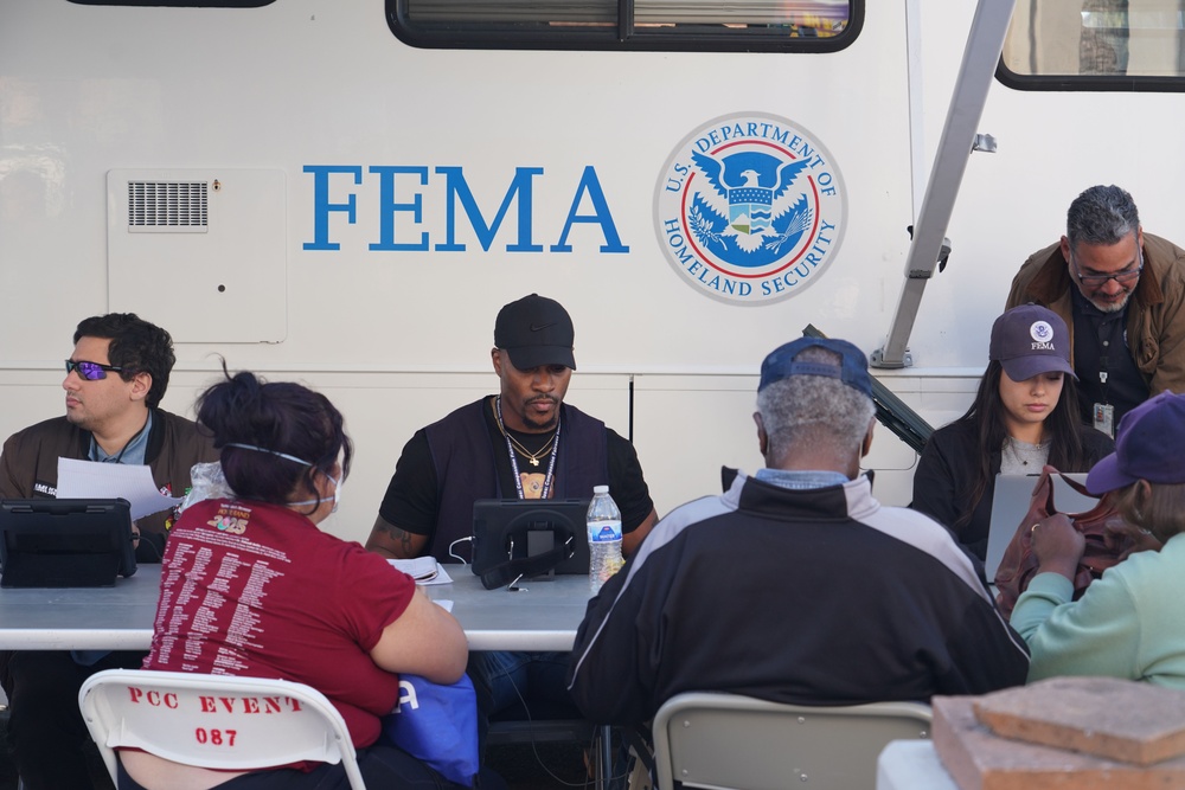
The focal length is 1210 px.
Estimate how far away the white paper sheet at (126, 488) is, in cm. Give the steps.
Edges: (56, 487), (181, 499)
Actual size ≈ 33.4 cm
Size in the image = √((181 - 56)² + (499 - 487)²) = 126 px
Depth = focal length × actual size / size in the image = 1210 × 33.4 / 126 = 320.7 cm
